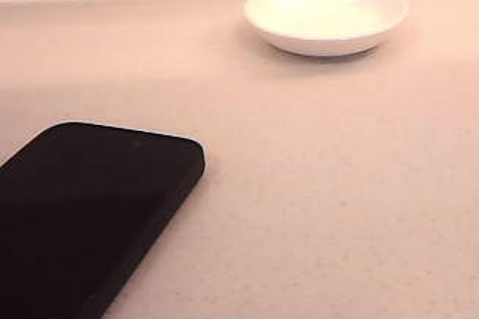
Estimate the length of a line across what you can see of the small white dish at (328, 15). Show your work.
Real span ≈ 9.7 cm
Edge pixels: (246, 18), (404, 18)
Span in pixels = 404 - 246 = 158 px
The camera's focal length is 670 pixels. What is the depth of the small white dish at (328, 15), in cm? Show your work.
Depth = focal length × real span / span in pixels = 670 × 9.7 / 158 = 41.1 cm
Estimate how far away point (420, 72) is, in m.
0.384
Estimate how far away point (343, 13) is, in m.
0.442
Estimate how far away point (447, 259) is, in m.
0.250
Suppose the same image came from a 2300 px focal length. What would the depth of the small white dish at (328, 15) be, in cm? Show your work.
Depth = focal length × real span / span in pixels = 2300 × 9.7 / 158 = 141.2 cm
